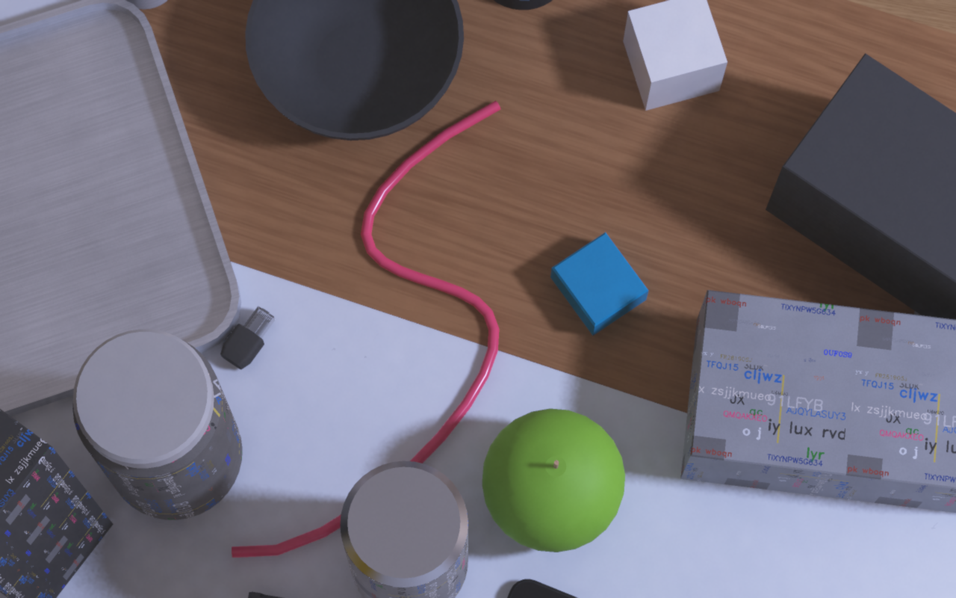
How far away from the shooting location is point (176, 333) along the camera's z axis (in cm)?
135.7

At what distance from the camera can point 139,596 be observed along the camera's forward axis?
1319 millimetres

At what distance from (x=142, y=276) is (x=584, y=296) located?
25.7cm

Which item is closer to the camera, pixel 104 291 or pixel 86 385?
pixel 86 385

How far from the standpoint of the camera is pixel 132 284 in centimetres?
136.5

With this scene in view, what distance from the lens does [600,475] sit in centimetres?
127.1

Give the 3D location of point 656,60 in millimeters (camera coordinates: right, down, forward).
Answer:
(103, -138, 1359)

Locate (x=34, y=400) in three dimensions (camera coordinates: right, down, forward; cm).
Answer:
(-25.2, 5.7, 133.5)

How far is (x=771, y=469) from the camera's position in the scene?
1285 millimetres

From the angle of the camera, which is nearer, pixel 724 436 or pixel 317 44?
pixel 724 436

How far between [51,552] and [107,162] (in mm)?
254

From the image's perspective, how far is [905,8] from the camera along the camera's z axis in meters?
2.109

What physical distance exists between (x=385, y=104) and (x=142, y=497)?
0.937 ft

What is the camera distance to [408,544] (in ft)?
3.951

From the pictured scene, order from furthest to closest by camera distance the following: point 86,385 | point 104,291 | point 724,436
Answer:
point 104,291
point 724,436
point 86,385

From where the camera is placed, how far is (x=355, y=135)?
1348 mm

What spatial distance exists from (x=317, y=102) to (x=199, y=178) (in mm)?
84
